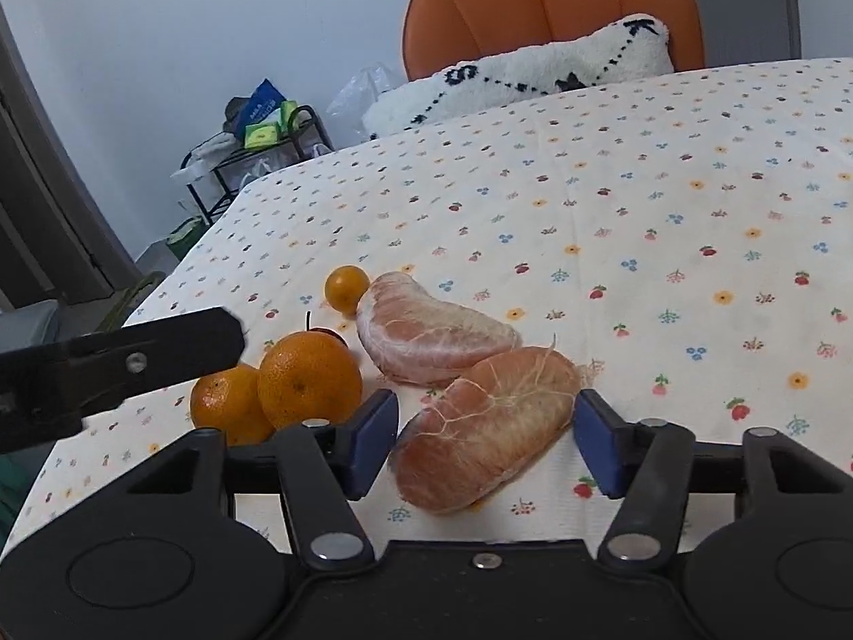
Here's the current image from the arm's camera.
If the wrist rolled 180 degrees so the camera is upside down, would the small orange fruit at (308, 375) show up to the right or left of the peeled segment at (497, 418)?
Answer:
Right.
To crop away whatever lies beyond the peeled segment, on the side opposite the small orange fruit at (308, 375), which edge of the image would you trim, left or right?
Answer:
Right.
